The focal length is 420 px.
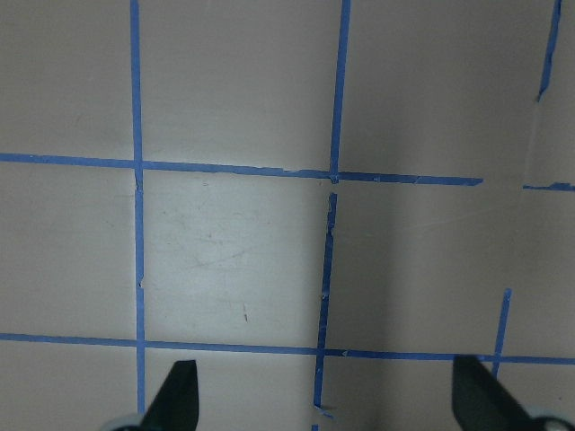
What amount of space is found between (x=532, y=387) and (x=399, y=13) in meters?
0.528

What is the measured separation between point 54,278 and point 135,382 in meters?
0.177

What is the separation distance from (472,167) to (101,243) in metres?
0.475

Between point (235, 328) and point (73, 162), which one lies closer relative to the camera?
point (73, 162)

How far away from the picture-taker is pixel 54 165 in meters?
0.507

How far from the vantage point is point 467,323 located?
0.557 metres

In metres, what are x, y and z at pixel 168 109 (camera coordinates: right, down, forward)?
(-0.147, -0.125, 0.496)

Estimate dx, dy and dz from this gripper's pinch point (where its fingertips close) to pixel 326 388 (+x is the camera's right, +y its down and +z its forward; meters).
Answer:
(0.037, 0.182, 0.413)

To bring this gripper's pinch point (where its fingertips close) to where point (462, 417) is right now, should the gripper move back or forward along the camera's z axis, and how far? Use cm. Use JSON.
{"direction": "back", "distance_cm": 2.3}

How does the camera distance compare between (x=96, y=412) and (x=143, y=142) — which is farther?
(x=96, y=412)

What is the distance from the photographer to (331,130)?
503 mm

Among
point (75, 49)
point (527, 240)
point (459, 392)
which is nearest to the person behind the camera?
point (459, 392)

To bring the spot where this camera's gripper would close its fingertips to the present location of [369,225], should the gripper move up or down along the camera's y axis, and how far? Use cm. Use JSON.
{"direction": "up", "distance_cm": 4.4}

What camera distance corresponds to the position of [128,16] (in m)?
0.474

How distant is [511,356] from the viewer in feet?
1.864

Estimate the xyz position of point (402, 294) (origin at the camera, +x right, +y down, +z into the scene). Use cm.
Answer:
(14.7, 10.6, 54.7)

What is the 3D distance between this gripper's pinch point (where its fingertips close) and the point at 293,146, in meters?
0.374

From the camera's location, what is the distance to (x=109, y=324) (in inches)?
21.67

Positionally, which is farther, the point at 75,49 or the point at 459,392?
the point at 75,49

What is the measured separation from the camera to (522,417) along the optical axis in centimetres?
11.0

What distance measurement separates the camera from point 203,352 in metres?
0.560

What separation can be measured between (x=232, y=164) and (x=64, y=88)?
0.215 meters

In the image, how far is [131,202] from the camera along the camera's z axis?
518 millimetres

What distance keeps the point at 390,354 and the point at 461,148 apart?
28.6cm

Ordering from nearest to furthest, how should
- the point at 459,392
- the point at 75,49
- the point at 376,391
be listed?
the point at 459,392 → the point at 75,49 → the point at 376,391

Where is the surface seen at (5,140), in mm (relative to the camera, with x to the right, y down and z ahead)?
(-345, -90, 500)

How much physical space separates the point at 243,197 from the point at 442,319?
31.0cm
